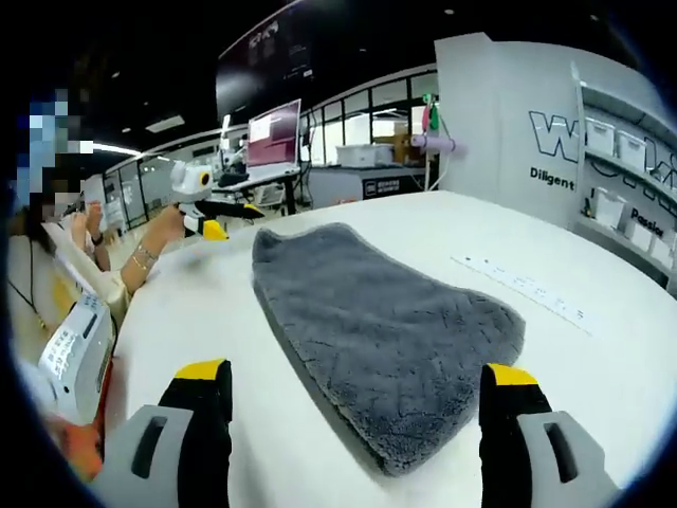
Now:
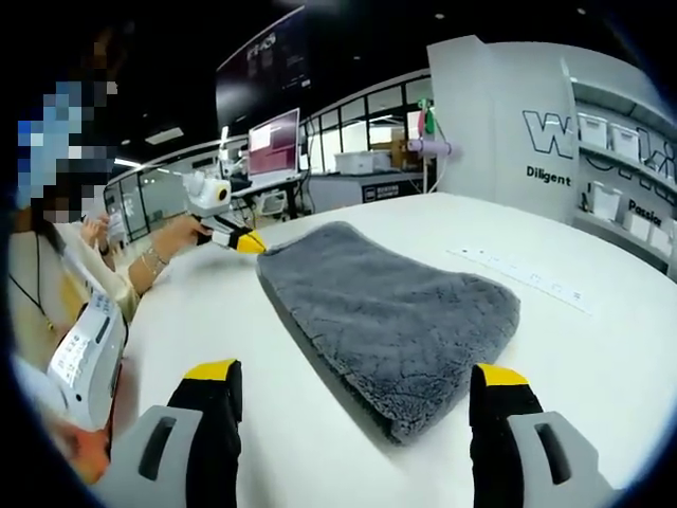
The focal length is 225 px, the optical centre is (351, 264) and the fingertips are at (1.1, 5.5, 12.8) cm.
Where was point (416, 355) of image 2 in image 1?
[415, 389]
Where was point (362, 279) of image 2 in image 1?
[360, 293]
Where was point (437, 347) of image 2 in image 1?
[438, 381]
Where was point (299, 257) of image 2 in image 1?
[294, 262]
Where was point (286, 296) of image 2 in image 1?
[278, 309]
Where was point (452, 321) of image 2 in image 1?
[455, 348]
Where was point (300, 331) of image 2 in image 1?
[293, 350]
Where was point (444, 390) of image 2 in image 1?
[441, 429]
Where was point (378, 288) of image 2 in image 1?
[377, 304]
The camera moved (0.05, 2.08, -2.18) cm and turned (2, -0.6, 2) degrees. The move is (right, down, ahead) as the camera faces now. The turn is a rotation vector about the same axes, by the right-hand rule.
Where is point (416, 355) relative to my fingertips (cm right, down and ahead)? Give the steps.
Same point in image 1: (415, 389)
Lens distortion: too large to triangulate
Estimated depth ~ 14.3 cm
Right of the camera ~ 4.5 cm
Down from the camera ~ 6.3 cm
From the fingertips = (right, down, depth) - fingertips = (4.5, 6.3, 14.3) - (1.1, 5.5, 12.8) = (3.4, 0.8, 1.5) cm
If I closed now, would that point be between the fingertips? no
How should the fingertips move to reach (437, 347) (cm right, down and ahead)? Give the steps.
Same point in image 1: (438, 381)
Lens distortion: too large to triangulate
Estimated depth ~ 14.5 cm
Right of the camera ~ 6.2 cm
Down from the camera ~ 6.0 cm
From the fingertips = (right, down, depth) - fingertips = (6.2, 6.0, 14.5) - (1.1, 5.5, 12.8) = (5.1, 0.5, 1.7) cm
If I closed now, would that point be between the fingertips? no
